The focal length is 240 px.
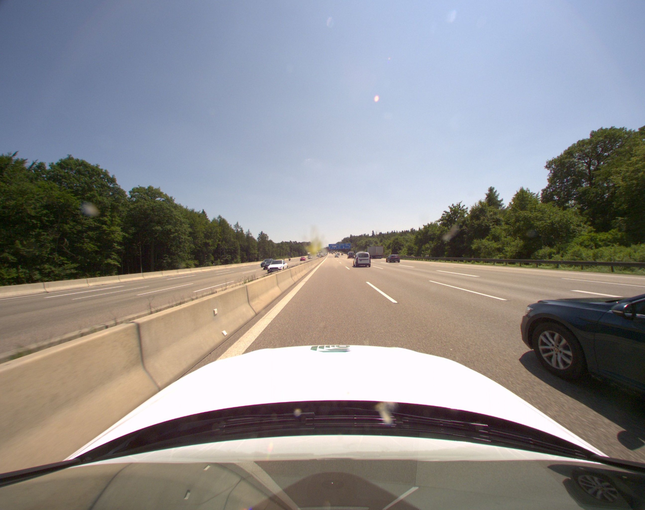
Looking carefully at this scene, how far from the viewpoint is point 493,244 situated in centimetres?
3559

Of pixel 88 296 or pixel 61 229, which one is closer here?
pixel 88 296

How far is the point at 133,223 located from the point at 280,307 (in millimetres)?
72936

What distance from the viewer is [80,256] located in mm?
44752

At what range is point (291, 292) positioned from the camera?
1015cm

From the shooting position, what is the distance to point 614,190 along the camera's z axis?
31762mm

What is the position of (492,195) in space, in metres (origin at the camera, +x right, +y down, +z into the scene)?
(36.79, -12.75, 53.62)

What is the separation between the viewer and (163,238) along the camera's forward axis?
57.4m

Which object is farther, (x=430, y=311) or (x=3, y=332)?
(x=3, y=332)

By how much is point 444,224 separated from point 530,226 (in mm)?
25079

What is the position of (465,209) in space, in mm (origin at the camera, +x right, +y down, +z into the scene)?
(32186, -10192, 56118)

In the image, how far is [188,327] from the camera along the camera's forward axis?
143 inches

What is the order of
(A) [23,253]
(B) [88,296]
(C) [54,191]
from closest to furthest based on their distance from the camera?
(B) [88,296] < (A) [23,253] < (C) [54,191]

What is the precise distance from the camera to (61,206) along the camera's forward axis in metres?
42.7

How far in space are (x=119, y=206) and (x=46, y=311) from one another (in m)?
53.0

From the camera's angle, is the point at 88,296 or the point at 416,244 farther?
the point at 416,244

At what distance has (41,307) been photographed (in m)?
11.9

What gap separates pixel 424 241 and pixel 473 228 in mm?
21177

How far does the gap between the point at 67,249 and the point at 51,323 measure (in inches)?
2086

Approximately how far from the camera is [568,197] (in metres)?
42.3

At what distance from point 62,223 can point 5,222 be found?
24.2 feet

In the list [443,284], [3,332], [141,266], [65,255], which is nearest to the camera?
[3,332]

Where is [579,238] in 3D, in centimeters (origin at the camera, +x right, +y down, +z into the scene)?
(2943, -173, 2818)
